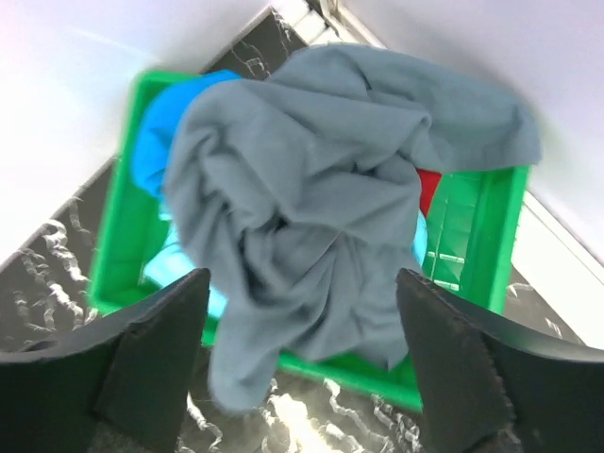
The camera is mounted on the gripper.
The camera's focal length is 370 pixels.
Prompt: Give me the range from the camera to point (x=582, y=47). Roughly is fine.
Response: ~8 in.

Prompt: What's the difference between how far point (x=170, y=108) is and how far point (x=340, y=165) is from the camera? Roughly is fine.
Response: ~2 in.

Prompt: Estimate the camera's range to point (x=7, y=116). Roughly is fine.
Response: ~13 in.

Prompt: What is the Euclidean distance between point (x=339, y=192) and point (x=582, y=47)? Roughly is fine.
Response: ~7 in.

Prompt: What's the range from the camera to point (x=376, y=321)? Roughly is fine.
Response: ~12 in.

Prompt: Distance from camera to point (x=568, y=306): does it exceed 26 in? (yes/no)
Response: No.

Prompt: How far would I have to move to get from point (x=170, y=108) to point (x=340, y=165) in a straight line? Roughly is fine.
Response: ~7 in.

Prompt: Where along the depth axis is point (x=339, y=192), counting from the camera? Roughly is fine.
Response: ~11 in.

